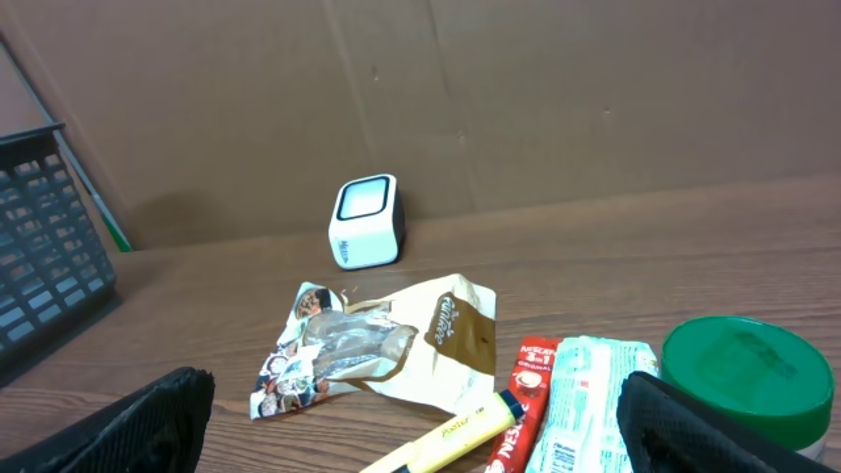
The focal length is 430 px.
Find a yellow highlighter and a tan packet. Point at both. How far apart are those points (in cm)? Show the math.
Yellow highlighter: at (471, 431), depth ~ 27.5 cm
Tan packet: at (404, 346), depth ~ 34.9 cm
Offset across the image ~ 5.8 cm
Depth offset = 34.9 - 27.5 = 7.4 cm
Total distance = sqrt(offset across the image**2 + depth offset**2) = sqrt(5.8**2 + 7.4**2) = 9.4 cm
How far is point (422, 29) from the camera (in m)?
0.55
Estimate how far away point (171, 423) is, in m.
0.08
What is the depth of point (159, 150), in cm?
82.1
